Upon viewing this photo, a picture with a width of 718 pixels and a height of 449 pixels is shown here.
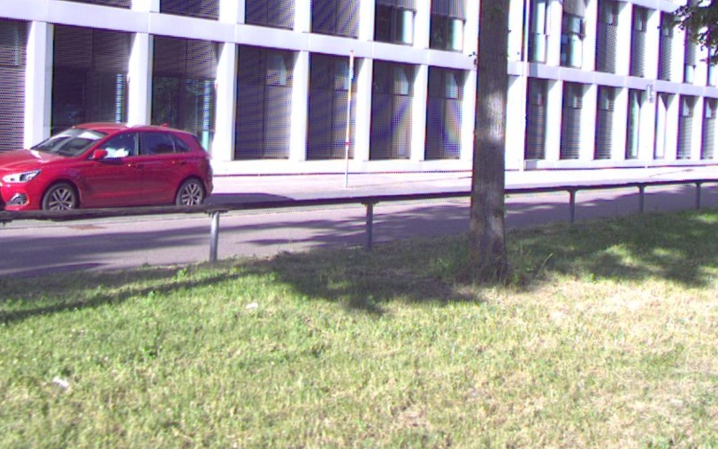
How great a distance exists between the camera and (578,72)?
34.8 m

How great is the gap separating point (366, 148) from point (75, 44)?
9937 mm

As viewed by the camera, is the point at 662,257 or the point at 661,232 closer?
the point at 662,257

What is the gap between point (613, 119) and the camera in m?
37.9

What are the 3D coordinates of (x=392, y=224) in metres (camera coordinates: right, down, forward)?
(0.50, -0.01, 14.96)

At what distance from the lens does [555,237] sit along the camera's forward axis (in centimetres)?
1233

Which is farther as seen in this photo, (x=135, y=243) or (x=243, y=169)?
(x=243, y=169)

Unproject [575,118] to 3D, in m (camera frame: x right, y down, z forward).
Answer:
(8.05, -3.91, 34.97)

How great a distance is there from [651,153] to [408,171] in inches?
665

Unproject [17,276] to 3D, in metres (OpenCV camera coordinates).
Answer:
(-3.40, 0.52, 8.43)

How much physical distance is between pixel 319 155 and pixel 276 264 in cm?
1574

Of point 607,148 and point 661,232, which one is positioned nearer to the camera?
point 661,232

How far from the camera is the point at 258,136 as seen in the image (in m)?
23.0

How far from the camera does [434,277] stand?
8.32 meters

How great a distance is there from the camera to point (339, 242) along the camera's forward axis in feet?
40.0

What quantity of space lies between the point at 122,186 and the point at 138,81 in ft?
20.6

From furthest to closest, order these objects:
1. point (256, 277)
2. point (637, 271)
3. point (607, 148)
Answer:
point (607, 148)
point (637, 271)
point (256, 277)

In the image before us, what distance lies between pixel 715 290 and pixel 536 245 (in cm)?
297

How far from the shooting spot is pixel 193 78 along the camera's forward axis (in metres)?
21.1

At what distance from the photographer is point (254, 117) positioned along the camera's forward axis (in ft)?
74.9

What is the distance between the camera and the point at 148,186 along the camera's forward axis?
14388mm

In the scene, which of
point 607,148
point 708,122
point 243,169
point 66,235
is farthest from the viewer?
point 708,122

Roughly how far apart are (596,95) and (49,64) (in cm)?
2404
